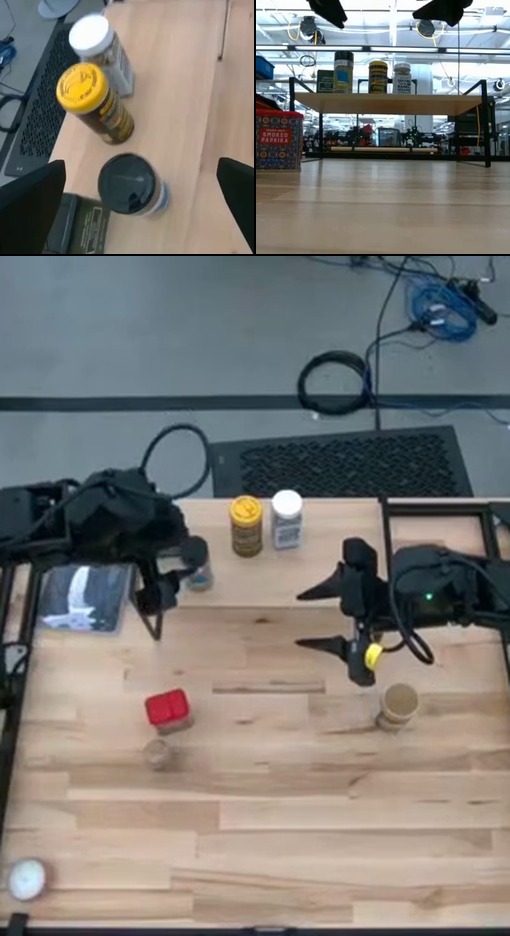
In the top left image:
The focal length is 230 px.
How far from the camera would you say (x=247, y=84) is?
428 mm

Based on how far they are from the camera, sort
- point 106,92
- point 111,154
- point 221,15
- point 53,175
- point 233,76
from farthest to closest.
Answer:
point 233,76 → point 221,15 → point 111,154 → point 106,92 → point 53,175

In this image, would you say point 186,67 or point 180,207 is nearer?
point 180,207

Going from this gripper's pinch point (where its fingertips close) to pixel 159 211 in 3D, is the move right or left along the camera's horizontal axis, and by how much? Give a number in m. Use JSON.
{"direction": "right", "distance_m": 0.026}

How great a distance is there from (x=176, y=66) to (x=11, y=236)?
0.958ft

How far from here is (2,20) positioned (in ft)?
6.614

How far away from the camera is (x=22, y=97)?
5.196 ft

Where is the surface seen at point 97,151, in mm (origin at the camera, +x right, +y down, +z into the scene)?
(-39, 33, 298)

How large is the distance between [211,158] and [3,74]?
1785 millimetres

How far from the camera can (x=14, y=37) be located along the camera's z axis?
73.91 inches

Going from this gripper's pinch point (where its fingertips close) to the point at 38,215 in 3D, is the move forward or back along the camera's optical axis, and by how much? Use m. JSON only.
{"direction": "back", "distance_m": 0.031}

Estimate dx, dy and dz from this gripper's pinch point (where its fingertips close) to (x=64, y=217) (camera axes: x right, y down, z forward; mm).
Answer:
(-62, 57, 82)

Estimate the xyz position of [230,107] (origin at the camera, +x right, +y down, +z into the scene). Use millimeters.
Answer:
(190, -36, 421)

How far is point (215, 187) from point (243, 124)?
0.123 meters

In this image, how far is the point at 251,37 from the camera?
463mm

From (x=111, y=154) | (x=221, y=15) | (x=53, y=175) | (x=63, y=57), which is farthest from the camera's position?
(x=63, y=57)

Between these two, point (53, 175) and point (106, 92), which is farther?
point (106, 92)

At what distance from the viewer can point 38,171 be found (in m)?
0.088

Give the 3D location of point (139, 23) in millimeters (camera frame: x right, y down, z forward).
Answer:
(19, -163, 362)

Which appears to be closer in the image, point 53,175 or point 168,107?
point 53,175

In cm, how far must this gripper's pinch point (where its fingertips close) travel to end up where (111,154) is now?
18.4

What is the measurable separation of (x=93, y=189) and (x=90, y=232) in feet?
0.230

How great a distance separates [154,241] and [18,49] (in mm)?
1936

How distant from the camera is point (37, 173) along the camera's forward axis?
8.6cm

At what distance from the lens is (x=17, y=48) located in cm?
180.9

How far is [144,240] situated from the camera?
0.242 metres

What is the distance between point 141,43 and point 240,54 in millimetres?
233
